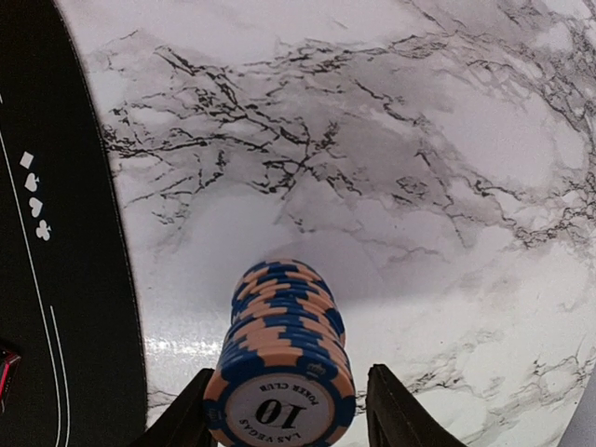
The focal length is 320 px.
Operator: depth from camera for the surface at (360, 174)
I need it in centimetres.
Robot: approximately 12.2 cm
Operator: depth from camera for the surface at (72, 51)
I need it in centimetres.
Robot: approximately 10.2 cm
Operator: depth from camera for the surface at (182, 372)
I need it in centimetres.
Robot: approximately 12.9 cm
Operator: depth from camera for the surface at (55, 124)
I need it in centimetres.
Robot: approximately 10.6 cm
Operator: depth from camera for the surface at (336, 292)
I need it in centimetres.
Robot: approximately 12.8 cm
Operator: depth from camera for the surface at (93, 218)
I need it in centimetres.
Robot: approximately 11.4 cm
